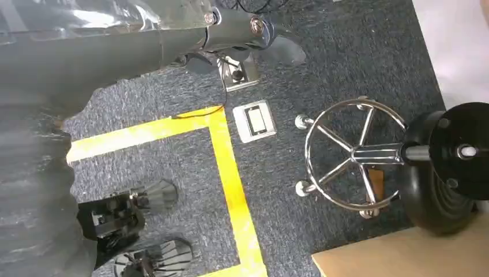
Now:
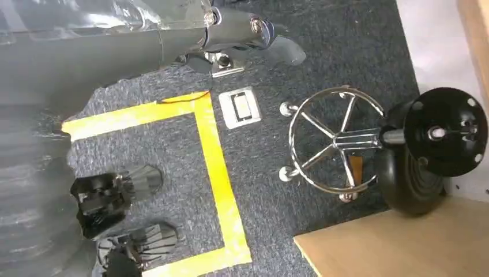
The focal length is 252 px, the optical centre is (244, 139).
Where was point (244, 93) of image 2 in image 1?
[258, 107]
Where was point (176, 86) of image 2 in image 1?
[190, 101]
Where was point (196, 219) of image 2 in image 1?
[211, 235]
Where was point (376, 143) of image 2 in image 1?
[398, 159]
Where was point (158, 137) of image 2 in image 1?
[173, 152]
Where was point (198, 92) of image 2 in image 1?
[212, 106]
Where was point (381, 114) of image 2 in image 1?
[402, 126]
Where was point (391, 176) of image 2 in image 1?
[416, 193]
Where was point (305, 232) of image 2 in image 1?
[324, 250]
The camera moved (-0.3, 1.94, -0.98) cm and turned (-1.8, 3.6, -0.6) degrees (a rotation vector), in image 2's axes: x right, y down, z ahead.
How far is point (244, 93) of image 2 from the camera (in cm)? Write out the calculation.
Same point in image 1: (258, 107)
Lens distortion: small
Corrected for the turn = (258, 107) rotated by (1.8, -3.6, 0.6) degrees = (243, 99)
Shift in y = 99 - 93 = 6 px, too small to triangulate
Estimated depth ≈ 81.1 cm
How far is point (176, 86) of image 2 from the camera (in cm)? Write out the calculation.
Same point in image 1: (190, 101)
Lens distortion: small
Corrected for the turn = (190, 101) rotated by (1.8, -3.6, 0.6) degrees = (173, 92)
Shift in y = 92 - 86 = 6 px, too small to triangulate
Estimated depth ≈ 78.7 cm
